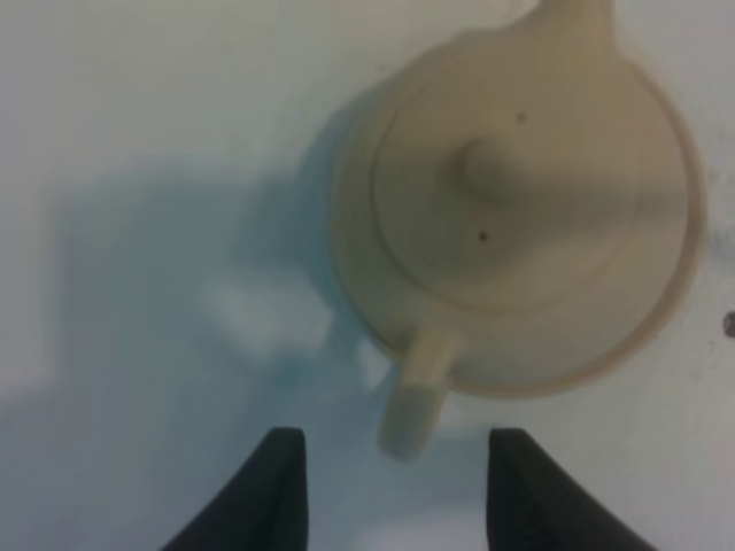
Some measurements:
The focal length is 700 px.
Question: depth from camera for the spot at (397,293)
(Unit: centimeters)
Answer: 21.6 centimeters

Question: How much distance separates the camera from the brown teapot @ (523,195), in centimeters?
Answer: 20.5 centimeters

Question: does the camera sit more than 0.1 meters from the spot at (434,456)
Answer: Yes

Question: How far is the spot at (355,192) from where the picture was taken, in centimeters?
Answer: 22.2 centimeters

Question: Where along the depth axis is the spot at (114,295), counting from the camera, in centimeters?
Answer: 24.7 centimeters

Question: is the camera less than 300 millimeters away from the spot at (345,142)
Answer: Yes

